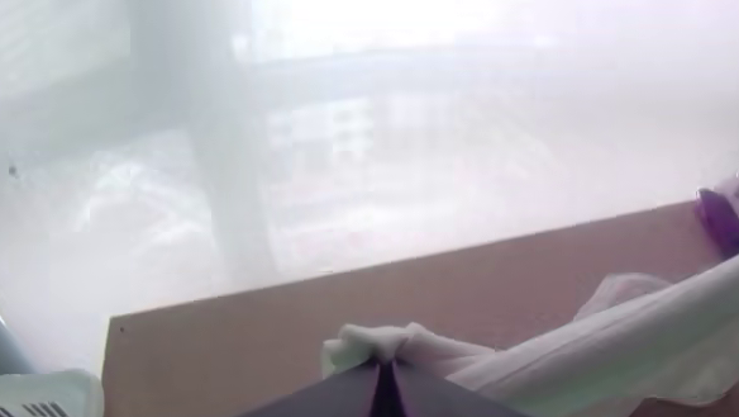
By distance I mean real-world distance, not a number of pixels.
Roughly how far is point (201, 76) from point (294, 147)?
18.4cm

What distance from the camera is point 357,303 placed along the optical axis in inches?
20.19

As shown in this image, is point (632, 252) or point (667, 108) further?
point (667, 108)

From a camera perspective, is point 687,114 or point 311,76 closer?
point 311,76

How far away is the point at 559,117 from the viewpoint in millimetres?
751

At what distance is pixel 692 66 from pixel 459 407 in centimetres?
102.1

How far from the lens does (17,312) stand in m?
0.670

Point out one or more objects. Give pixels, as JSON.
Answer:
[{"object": "white slatted basket", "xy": [9, 416]}]

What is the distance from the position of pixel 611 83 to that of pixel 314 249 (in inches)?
25.75

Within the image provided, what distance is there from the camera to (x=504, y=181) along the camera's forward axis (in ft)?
2.630

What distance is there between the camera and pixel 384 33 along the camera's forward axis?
0.603 m

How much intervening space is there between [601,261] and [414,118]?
363mm

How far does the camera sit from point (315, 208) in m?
0.739

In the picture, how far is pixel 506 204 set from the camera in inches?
32.74

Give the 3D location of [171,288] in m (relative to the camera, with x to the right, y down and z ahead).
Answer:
(-0.369, 0.140, 0.743)

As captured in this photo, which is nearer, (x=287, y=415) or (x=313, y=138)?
(x=287, y=415)

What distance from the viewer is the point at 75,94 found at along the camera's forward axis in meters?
0.502

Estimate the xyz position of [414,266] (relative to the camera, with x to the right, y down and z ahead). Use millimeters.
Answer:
(58, 75, 559)
